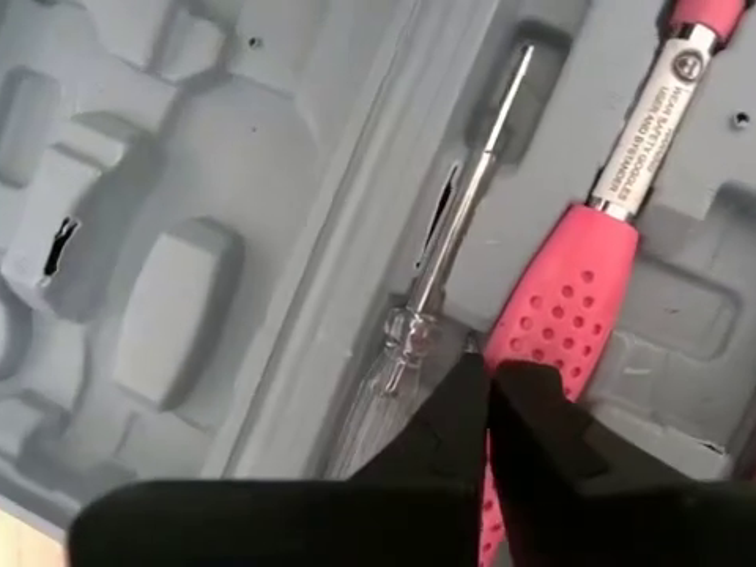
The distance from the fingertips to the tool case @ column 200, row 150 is 3 inches.
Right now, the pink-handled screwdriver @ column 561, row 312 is 1 inch from the gripper tips.
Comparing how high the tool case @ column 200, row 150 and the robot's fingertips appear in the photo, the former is higher.
